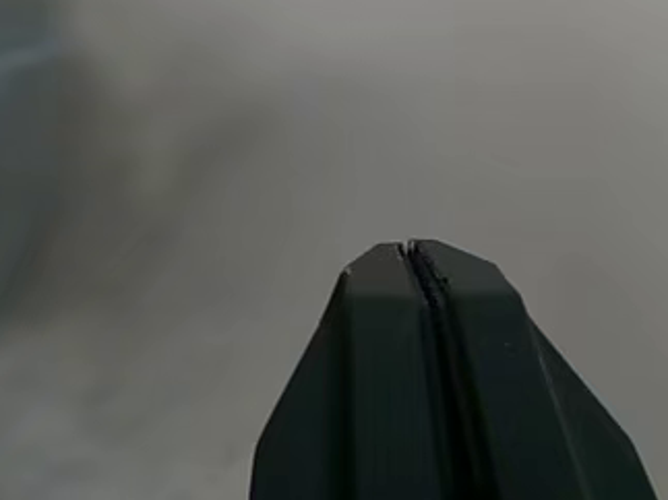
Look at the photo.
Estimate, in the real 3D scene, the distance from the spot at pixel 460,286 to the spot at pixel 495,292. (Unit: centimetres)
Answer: 0.3
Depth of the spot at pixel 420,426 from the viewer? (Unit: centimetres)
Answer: 6.4
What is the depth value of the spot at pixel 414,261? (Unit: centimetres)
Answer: 8.7
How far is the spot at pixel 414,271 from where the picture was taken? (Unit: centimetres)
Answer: 8.3
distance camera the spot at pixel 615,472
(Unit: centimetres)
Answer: 6.4
